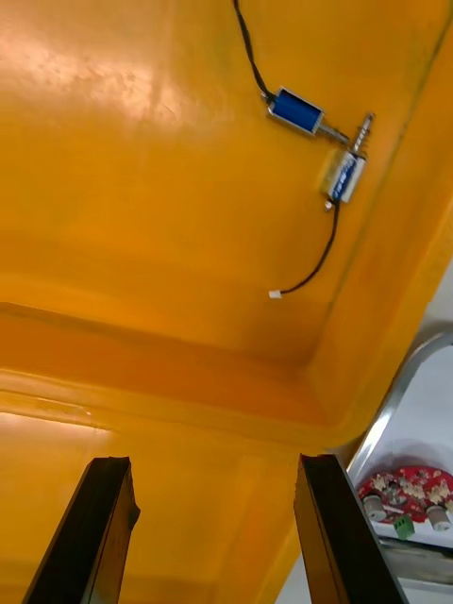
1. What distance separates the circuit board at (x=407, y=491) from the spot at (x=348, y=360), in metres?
around 0.171 m
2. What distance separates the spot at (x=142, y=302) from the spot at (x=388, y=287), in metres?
around 0.158 m
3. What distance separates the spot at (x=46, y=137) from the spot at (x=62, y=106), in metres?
around 0.020 m
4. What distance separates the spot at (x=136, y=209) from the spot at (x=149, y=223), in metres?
around 0.012 m
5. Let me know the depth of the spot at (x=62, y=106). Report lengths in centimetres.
around 21.3 cm
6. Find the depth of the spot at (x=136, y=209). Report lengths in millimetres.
around 237 mm
